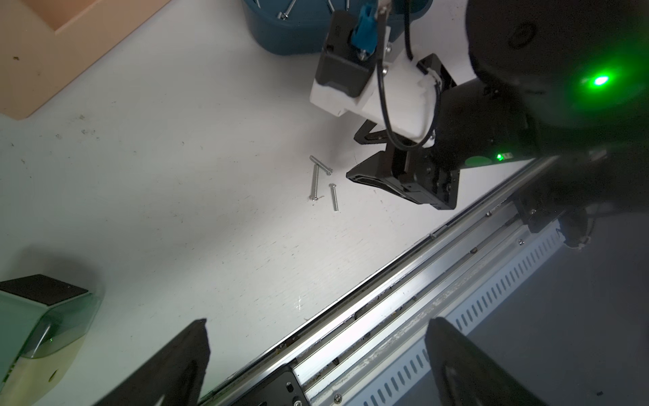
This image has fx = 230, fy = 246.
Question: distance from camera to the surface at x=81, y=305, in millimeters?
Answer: 207 millimeters from the camera.

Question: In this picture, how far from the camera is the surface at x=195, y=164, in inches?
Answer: Maybe 10.2 inches.

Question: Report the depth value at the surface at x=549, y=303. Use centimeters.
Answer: Its depth is about 37.1 centimeters.

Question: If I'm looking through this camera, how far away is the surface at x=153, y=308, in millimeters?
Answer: It's about 238 millimeters away.

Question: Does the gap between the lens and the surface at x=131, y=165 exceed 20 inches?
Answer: no

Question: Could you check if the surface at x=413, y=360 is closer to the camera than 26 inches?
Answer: yes

